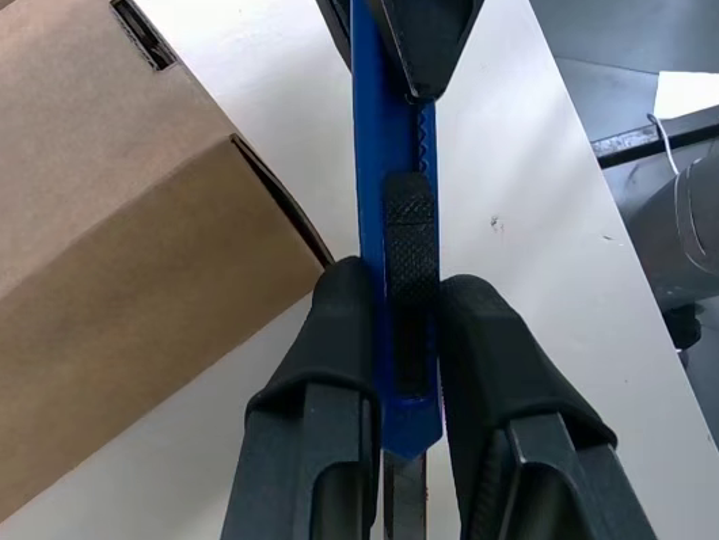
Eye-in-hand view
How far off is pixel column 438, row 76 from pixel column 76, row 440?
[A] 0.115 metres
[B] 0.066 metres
A
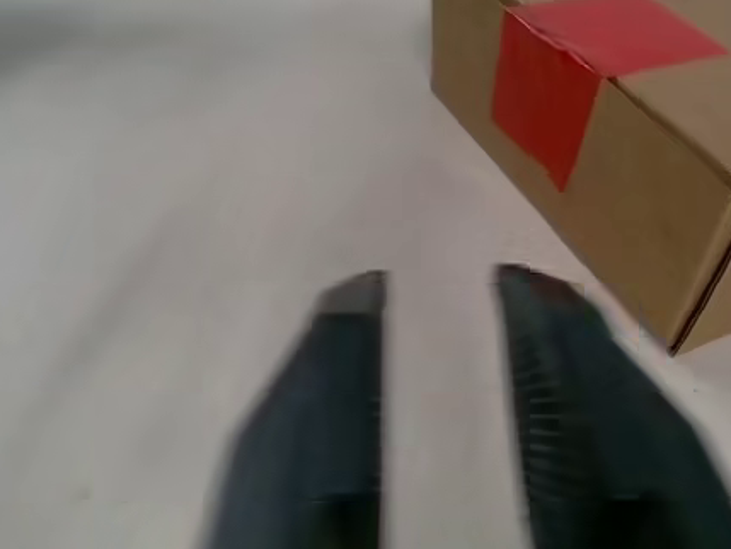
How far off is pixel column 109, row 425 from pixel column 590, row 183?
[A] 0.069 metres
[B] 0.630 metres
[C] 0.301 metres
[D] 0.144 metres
D
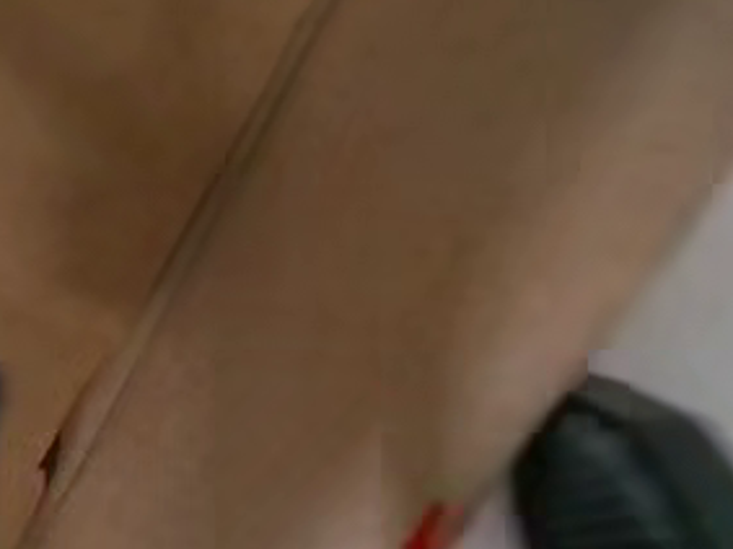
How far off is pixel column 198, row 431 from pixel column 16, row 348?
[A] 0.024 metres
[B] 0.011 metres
A
